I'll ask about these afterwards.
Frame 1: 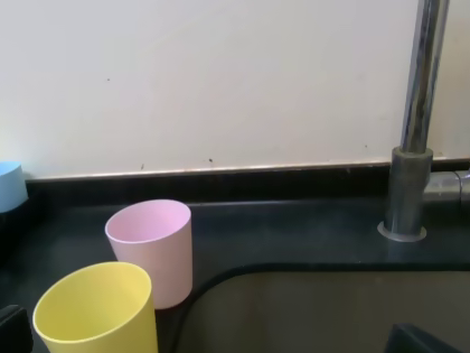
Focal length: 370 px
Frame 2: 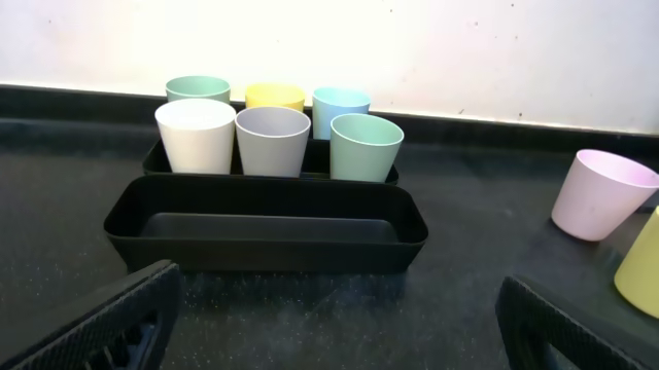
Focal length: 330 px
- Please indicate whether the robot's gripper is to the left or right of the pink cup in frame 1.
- Right
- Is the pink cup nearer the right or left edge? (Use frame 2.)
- Right
